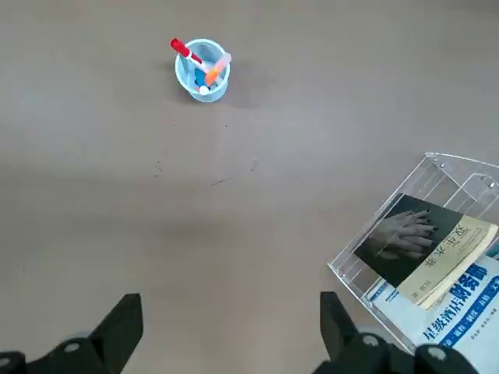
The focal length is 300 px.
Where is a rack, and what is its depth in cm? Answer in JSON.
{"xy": [461, 185], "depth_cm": 62.9}
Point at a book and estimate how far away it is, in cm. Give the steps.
Position in the image: (423, 243)
Endpoints: (393, 286), (450, 210)
Size in the image = √((450 − 393)² + (286 − 210)²) = 95 px
Physical size ≈ 16.1 cm
Depth = focal length × physical size / size in the image = 300 × 16.1 / 95 = 50.8 cm
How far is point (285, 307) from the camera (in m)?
0.653
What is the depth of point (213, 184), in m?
0.615
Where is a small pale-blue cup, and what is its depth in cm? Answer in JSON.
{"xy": [208, 50], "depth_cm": 51.3}
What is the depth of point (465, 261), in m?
0.433
